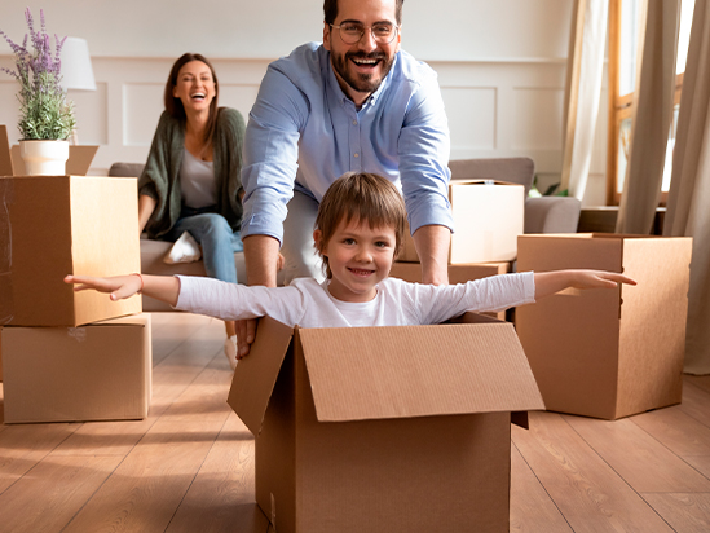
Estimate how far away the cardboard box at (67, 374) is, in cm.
218.0
